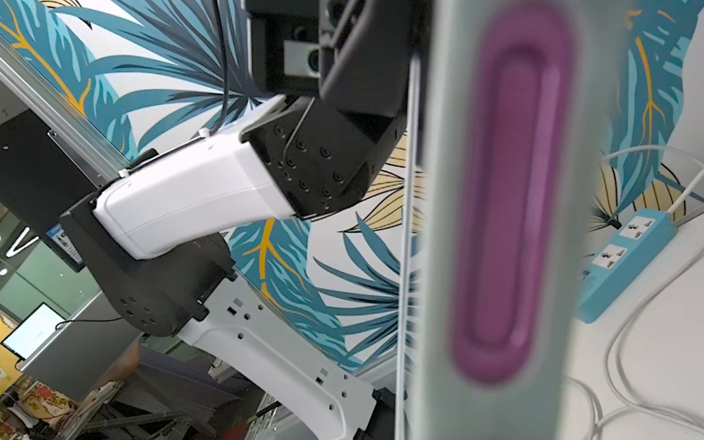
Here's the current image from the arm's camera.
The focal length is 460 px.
Which sits further from the lens, the surface at <156, 100> or the surface at <701, 313>? Tell me briefly. Answer: Farther: the surface at <156, 100>
What depth does the camera see the surface at <665, 295> at, in centimetres? Answer in a sentence. Answer: I'd say 48.3 cm.
I'm trying to tell which is farther from the camera, the surface at <419, 372> or the surface at <689, 385>. Answer in a sentence. Answer: The surface at <689, 385> is further away.
Which one is closer to the lens, the surface at <345, 222> or the surface at <259, 429>, in this image? Answer in a sentence. Answer: It's the surface at <345, 222>.
Tell me the distance between the surface at <419, 372> and the surface at <156, 100>. Answer in centimetres. Answer in a sentence. Answer: I'd say 75.9 cm.
